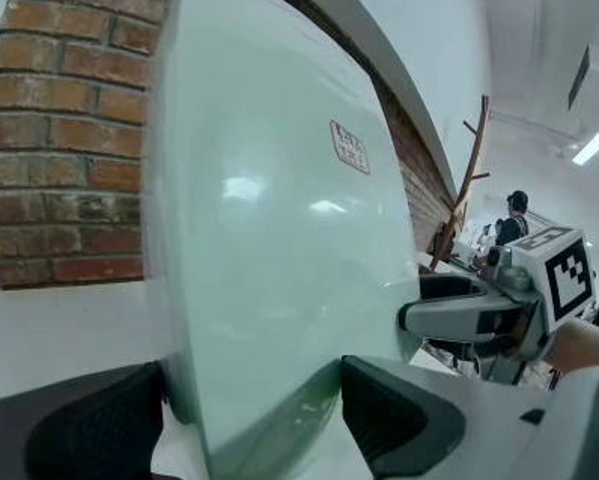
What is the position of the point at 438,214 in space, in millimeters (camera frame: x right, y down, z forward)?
(1528, -285, 2408)

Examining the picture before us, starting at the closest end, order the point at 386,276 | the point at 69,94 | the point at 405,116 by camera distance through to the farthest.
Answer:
1. the point at 386,276
2. the point at 69,94
3. the point at 405,116

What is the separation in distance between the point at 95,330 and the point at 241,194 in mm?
343

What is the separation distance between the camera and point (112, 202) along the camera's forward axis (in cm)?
29.4

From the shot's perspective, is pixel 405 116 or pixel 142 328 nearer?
pixel 142 328

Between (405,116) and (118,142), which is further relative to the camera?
(405,116)

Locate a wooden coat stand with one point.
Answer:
(470, 173)

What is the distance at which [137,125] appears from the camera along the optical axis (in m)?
0.284

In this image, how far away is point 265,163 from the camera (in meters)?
0.079

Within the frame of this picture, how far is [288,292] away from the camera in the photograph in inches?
3.07

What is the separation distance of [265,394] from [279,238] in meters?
0.053

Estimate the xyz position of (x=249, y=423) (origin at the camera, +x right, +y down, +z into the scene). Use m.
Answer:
(-0.013, 0.057, 0.057)

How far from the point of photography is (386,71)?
594mm

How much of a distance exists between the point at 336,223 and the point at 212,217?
61 mm

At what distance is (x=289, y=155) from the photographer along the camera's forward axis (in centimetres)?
9.0

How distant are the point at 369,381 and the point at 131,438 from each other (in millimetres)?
75

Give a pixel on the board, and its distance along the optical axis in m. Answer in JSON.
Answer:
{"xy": [276, 267], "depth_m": 0.075}

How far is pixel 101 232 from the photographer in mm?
294

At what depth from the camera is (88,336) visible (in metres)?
0.213
